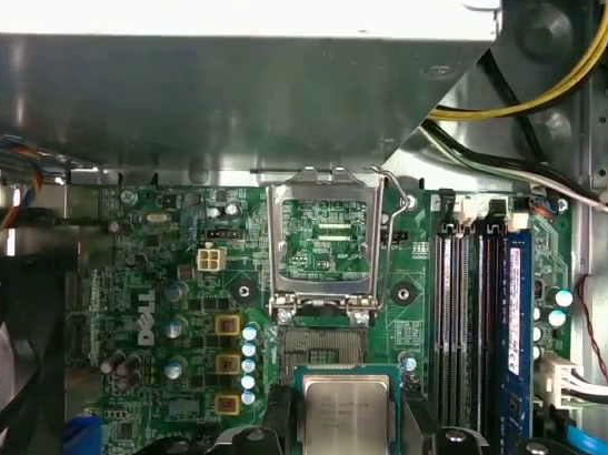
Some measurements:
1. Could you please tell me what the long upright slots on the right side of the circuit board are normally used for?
They are normally used to hold a computer's memory modules.
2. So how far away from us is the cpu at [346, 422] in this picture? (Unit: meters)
Approx. 0.147 m
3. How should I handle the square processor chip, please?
Hold it by its edges.
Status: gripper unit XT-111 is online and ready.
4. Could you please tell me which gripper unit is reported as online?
Unit XT-111.
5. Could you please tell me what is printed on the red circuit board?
The circuit board is actually green, and it has the word DELL printed on it.
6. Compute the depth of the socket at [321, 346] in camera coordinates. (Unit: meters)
Approx. 0.205 m
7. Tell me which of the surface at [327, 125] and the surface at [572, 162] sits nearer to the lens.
The surface at [327, 125]
